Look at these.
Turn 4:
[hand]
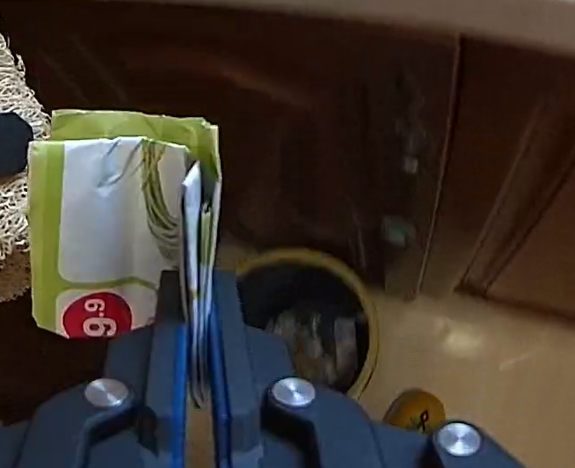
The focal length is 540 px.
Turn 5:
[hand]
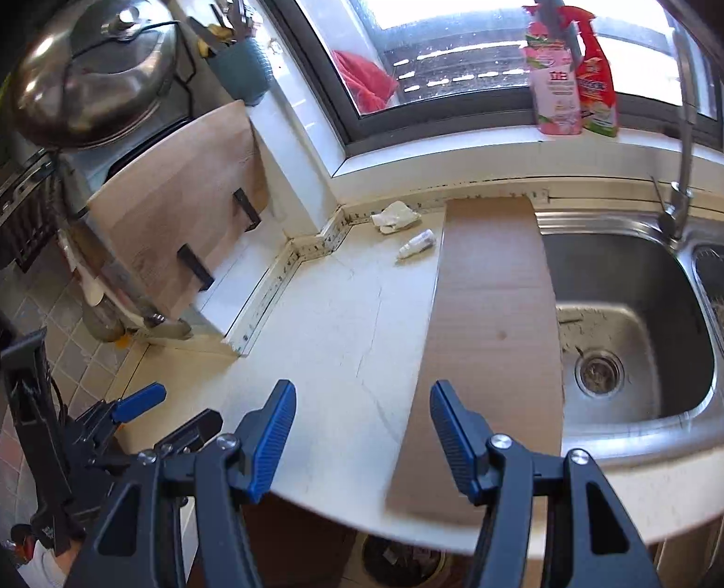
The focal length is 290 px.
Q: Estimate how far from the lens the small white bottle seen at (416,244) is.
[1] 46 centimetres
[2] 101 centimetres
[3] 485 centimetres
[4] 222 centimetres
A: 1
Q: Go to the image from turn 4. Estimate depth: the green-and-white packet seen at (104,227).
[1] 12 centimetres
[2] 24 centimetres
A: 1
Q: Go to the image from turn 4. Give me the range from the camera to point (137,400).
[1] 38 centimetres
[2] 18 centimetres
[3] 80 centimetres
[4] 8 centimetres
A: 4
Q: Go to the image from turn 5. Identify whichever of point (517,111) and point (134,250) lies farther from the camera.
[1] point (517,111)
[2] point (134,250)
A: 1
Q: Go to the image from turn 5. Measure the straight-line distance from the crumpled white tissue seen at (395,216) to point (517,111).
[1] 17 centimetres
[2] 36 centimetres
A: 2
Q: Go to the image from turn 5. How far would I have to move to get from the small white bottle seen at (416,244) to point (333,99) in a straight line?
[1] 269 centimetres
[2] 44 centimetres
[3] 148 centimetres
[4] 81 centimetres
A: 2
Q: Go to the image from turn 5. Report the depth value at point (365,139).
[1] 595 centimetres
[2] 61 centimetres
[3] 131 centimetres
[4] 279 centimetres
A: 2
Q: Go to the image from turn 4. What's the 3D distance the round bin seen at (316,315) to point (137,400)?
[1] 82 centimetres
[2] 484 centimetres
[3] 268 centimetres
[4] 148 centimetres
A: 1
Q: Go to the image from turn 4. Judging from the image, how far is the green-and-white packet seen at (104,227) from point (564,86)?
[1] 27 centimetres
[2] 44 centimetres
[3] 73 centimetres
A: 1
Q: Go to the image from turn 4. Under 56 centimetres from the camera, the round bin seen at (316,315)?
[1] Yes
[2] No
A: 2
